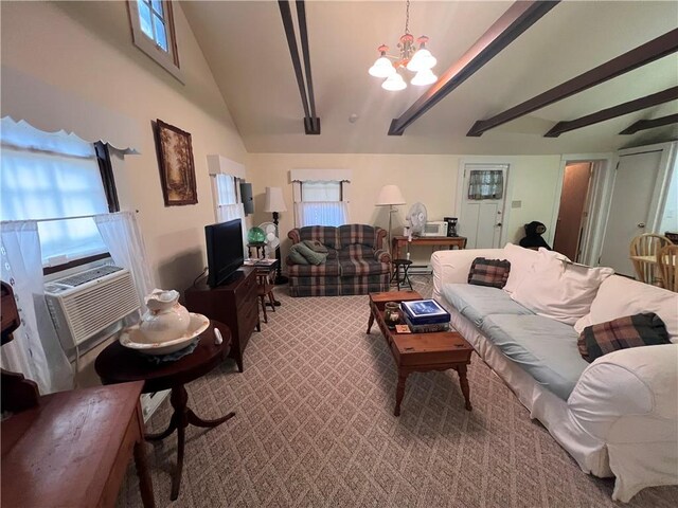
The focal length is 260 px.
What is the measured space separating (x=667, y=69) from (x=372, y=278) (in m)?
4.51

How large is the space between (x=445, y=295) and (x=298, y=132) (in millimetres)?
3169

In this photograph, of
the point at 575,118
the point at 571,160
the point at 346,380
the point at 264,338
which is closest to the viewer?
the point at 346,380

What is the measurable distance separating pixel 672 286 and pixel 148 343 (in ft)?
13.3

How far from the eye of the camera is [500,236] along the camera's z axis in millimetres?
5051

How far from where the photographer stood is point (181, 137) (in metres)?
2.23

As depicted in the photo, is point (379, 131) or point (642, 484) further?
point (379, 131)

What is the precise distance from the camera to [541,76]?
3.23 meters

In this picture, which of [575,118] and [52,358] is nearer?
[52,358]

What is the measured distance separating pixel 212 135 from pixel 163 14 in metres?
1.03

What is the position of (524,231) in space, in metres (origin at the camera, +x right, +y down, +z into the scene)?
(3.59, -0.44, 5.05)

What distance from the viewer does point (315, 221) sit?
469 centimetres

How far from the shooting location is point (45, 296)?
1124 millimetres

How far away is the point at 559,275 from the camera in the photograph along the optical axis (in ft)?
7.07

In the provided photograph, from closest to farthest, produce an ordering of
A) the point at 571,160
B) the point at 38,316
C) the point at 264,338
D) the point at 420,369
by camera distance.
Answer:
1. the point at 38,316
2. the point at 420,369
3. the point at 264,338
4. the point at 571,160

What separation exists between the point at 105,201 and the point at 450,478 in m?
2.37

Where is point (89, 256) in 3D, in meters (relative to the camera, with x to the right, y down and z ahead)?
(-1.36, 0.01, 1.43)

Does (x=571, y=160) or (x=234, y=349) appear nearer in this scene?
(x=234, y=349)

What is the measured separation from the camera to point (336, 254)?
4.20 meters

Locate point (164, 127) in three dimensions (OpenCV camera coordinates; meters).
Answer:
(-1.32, -0.96, 1.98)

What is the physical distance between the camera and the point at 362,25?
8.49 ft

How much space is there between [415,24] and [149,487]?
148 inches

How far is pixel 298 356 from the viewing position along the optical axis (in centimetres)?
234
